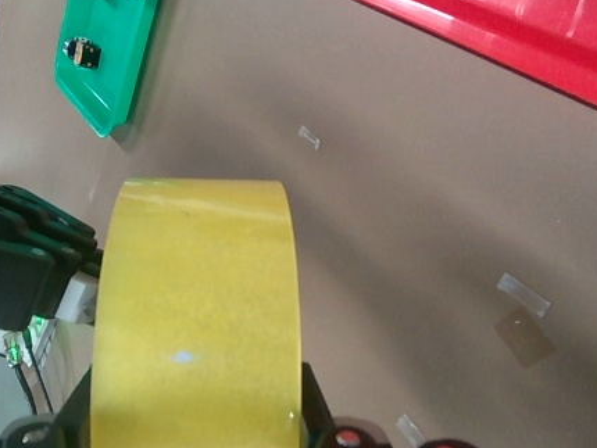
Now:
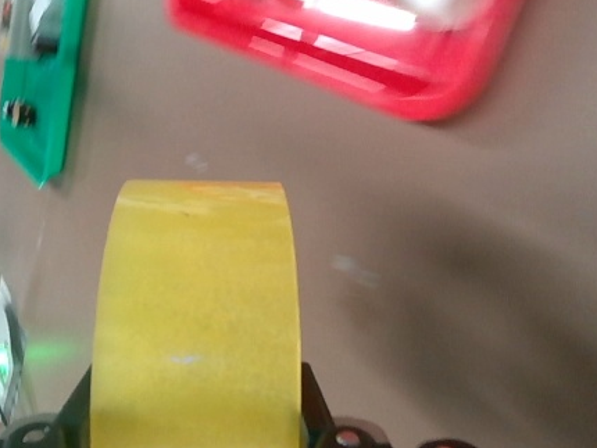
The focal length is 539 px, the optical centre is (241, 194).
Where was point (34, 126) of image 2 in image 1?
[96, 69]
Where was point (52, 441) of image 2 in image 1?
on the gripper
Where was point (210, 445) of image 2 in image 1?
moved
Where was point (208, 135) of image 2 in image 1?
[332, 107]
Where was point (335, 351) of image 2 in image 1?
[481, 379]
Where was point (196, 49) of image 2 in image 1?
[325, 4]
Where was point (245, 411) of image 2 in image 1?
moved
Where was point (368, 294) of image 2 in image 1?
[542, 324]
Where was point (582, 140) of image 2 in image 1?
out of view
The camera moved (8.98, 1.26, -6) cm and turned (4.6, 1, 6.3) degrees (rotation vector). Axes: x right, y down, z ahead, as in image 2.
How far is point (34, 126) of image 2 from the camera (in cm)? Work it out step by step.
Same point in image 1: (96, 69)
Lens distortion: small
With the camera's turn undone = (96, 69) rotated by (-4.6, -1, -6.3) degrees = (78, 130)
Shift in x = 78 - 34 = 44 px
Pixels from centre = 78 - 241 = -163 px
Depth = (focal length * move right - pixels from centre * move ahead) / shift = (539 * 8.98 - (-163) * (-6)) / 44 = (4840.22 - 978) / 44 = 3862.22 / 44 = 87.8 cm
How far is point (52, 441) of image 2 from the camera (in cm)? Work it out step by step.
Same point in image 1: it moves with the camera, so can't triangulate
Depth by eye ~ 11.2 cm
